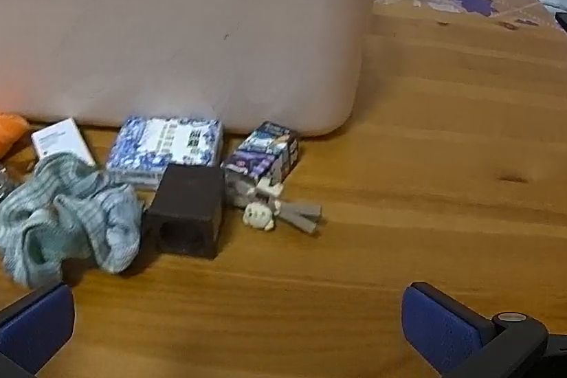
After mirroring the image left-to-right, is the small black cube at pixel (185, 214) on the left or right side?
Answer: right
Would the small black cube at pixel (185, 214) appear on the left or right if this photo were shown unmirrored?
Answer: left
